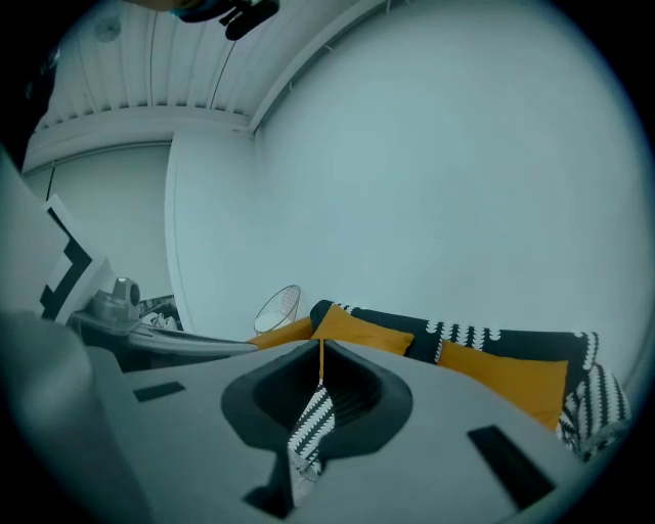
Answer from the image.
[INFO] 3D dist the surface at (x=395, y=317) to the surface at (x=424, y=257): 12.7 inches.
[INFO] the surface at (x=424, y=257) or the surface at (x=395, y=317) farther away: The surface at (x=395, y=317).
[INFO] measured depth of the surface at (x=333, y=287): 40.3 inches.
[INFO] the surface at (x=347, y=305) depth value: 37.1 inches.
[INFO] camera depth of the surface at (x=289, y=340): 36.6 inches.
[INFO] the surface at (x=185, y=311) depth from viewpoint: 45.5 inches.
